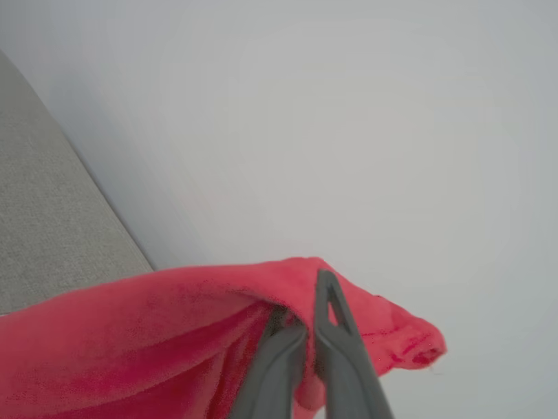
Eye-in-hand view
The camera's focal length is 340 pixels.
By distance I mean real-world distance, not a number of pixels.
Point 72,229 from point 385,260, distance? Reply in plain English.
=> Roughly 29.9 cm.
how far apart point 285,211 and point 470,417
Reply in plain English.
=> Around 25.7 cm.
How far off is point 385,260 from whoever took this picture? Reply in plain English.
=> 30.1 cm from the camera.
